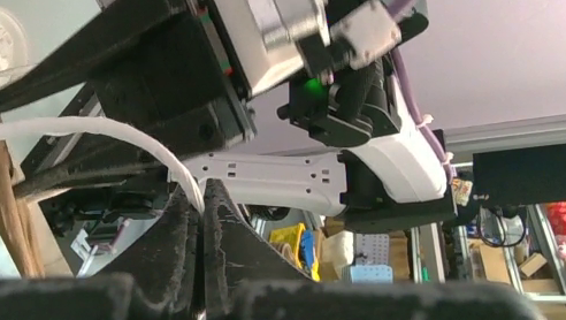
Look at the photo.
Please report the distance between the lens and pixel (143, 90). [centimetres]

24 centimetres

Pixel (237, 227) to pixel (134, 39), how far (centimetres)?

14 centimetres

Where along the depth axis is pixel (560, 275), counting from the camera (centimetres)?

373 centimetres

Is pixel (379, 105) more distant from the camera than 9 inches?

yes

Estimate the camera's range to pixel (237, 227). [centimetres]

10 centimetres

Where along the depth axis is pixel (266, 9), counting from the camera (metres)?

0.17 metres

